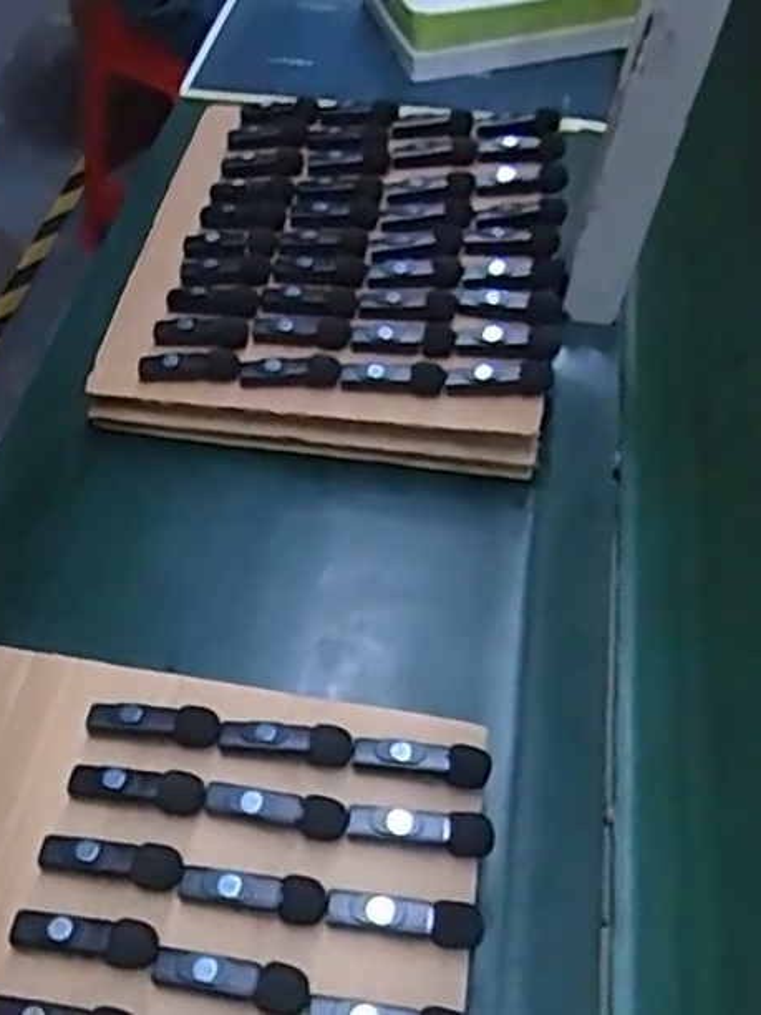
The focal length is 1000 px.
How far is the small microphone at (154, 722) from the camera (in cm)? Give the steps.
Edge pixels: (88, 713), (221, 730)
Actual size across the line of sight ≈ 6.7 cm
Size in the image = √((221 − 88)² + (730 − 713)²) = 134 px
Depth = focal length × actual size ÷ size in the image = 1000 × 6.7 ÷ 134 = 50.0 cm
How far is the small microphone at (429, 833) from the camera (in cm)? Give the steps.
Edge pixels: (348, 817), (494, 838)
Actual size across the line of sight ≈ 6.7 cm
Size in the image = √((494 − 348)² + (838 − 817)²) = 148 px
Depth = focal length × actual size ÷ size in the image = 1000 × 6.7 ÷ 148 = 45.3 cm
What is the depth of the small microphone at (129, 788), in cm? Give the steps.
Edge pixels: (70, 776), (206, 799)
Actual size across the line of sight ≈ 6.6 cm
Size in the image = √((206 − 70)² + (799 − 776)²) = 138 px
Depth = focal length × actual size ÷ size in the image = 1000 × 6.6 ÷ 138 = 47.8 cm
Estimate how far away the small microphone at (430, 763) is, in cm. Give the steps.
Edge pixels: (354, 743), (491, 770)
Actual size across the line of sight ≈ 6.6 cm
Size in the image = √((491 − 354)² + (770 − 743)²) = 140 px
Depth = focal length × actual size ÷ size in the image = 1000 × 6.6 ÷ 140 = 47.1 cm
